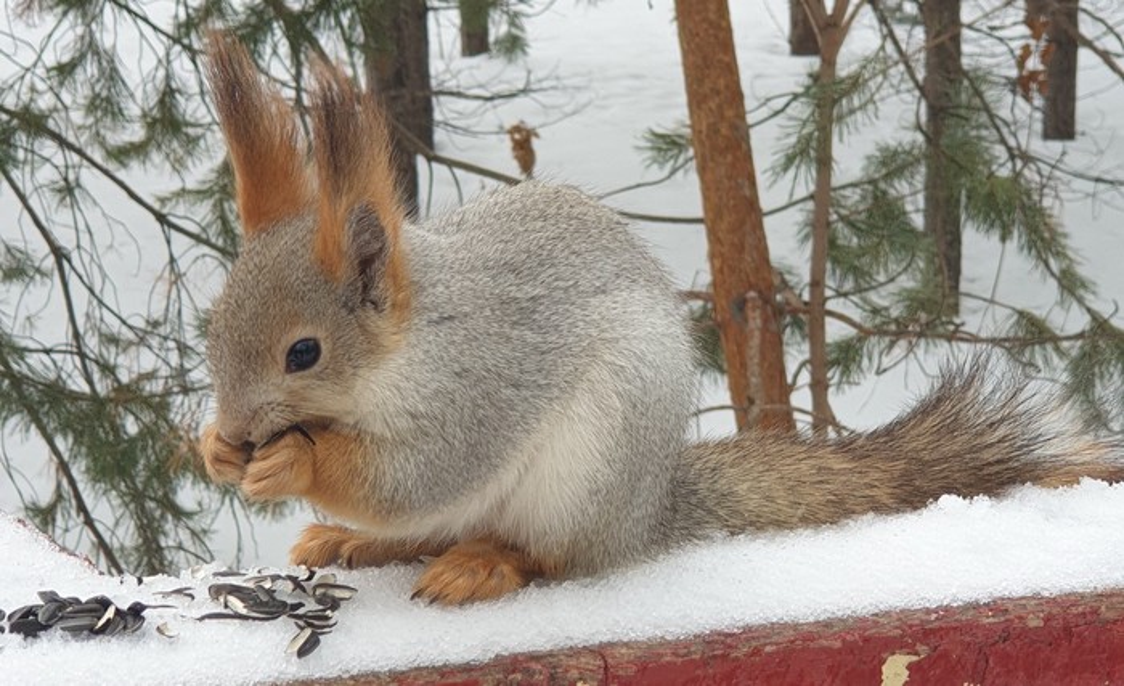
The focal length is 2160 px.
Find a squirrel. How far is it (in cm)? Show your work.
Location: (516, 375)
Edge pixels: (227, 285), (1119, 477)
Size in the image = √((1119 - 227)² + (477 - 285)²) = 912 px
Actual size ≈ 25.0 cm
Distance = focal length · actual size / size in the image = 2160 · 25.0 / 912 = 59.2 cm
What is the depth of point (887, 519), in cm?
64.3
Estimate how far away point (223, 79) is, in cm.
55.5
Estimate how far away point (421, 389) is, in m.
0.571
